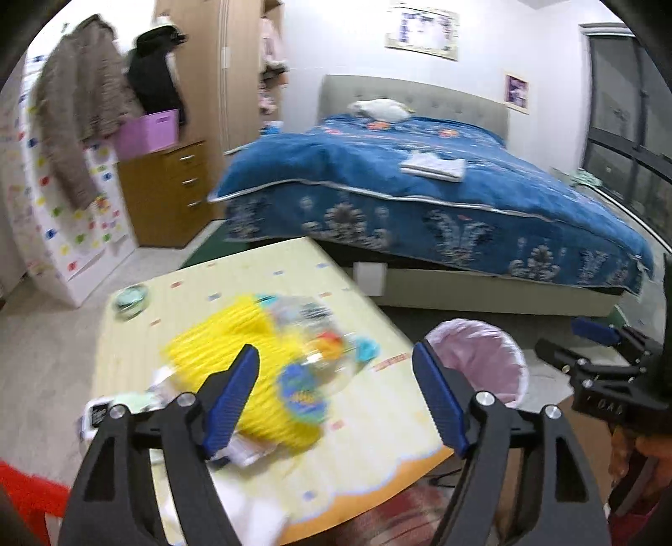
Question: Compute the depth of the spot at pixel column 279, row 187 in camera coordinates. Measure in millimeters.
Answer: 581 mm

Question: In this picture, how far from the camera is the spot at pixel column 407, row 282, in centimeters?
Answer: 74.1 cm

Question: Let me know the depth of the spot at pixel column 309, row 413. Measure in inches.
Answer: 8.2 in

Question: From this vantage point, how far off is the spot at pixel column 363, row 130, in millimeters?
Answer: 1655 mm

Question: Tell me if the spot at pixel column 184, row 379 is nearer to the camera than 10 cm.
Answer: no

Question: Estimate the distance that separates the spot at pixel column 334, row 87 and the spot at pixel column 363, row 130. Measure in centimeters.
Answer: 77.3 cm

